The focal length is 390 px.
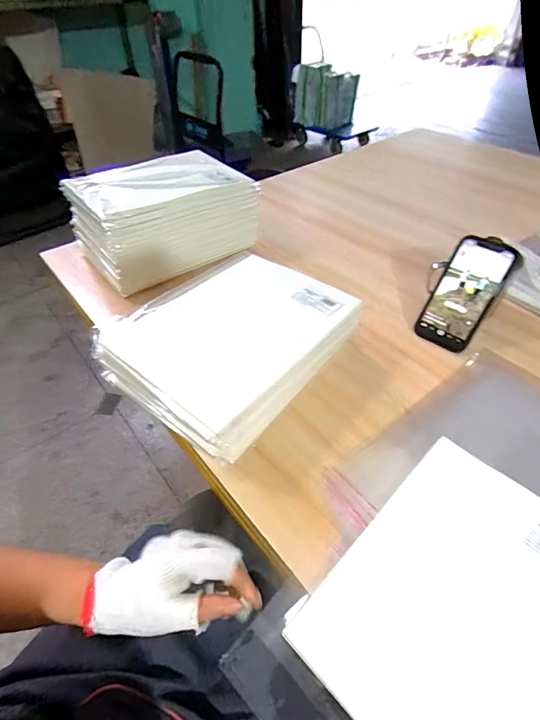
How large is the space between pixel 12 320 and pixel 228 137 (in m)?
1.64

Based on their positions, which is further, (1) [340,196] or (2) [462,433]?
(1) [340,196]

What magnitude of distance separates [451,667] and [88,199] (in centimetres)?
69.8

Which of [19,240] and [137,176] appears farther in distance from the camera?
[19,240]

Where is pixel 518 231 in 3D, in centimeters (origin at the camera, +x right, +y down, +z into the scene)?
(49.2, -25.4, 77.7)

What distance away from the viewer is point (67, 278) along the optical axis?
2.399ft

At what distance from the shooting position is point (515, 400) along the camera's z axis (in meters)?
0.48

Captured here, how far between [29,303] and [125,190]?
163.1 cm

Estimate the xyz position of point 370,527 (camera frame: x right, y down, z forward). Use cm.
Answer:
(9.5, 15.9, 37.2)

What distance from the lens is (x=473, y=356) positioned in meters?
0.54

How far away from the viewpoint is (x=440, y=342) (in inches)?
21.89

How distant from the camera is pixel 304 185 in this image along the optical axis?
929 millimetres

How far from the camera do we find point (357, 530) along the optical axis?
1.237 feet

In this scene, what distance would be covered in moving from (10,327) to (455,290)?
1.92 m

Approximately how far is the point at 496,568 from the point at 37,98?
2.91 meters

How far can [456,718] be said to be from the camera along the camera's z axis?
290mm

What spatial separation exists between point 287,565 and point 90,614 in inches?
6.72

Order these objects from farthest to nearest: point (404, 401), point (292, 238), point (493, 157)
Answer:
point (493, 157) → point (292, 238) → point (404, 401)

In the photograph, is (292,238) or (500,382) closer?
(500,382)

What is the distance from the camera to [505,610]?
328 mm

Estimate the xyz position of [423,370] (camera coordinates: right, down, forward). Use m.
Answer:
(0.211, 0.014, 0.538)

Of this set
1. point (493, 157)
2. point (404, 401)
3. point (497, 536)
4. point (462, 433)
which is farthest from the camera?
point (493, 157)

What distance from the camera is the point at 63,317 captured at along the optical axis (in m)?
1.90
